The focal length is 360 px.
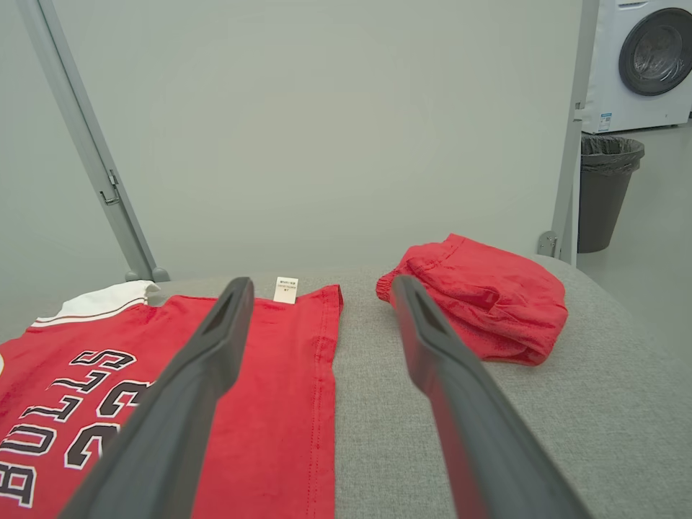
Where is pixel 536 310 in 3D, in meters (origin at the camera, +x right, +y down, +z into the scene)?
(0.153, 0.041, 0.302)

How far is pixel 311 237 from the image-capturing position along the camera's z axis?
80.7 centimetres

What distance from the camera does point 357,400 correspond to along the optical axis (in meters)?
0.286

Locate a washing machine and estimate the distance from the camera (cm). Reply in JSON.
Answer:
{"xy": [656, 60], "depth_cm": 189.7}

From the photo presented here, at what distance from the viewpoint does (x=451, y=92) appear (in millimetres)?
667

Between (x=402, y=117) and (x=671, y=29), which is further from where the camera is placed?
(x=671, y=29)

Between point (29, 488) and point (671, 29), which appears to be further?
point (671, 29)

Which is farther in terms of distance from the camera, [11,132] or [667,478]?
[11,132]

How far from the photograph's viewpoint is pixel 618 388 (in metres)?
0.286

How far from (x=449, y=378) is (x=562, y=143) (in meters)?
0.785

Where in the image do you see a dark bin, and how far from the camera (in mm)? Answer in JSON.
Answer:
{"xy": [608, 191], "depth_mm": 1089}

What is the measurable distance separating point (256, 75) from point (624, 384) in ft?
2.242

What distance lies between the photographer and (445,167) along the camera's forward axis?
0.733 metres

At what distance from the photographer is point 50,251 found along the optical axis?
79.9 cm

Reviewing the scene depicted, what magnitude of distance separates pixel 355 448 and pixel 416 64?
24.87 inches

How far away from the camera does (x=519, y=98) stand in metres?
0.672

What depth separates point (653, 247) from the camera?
1.248 m

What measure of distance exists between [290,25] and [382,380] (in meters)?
0.611

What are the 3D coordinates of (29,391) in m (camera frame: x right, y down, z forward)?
(-0.307, 0.129, 0.311)
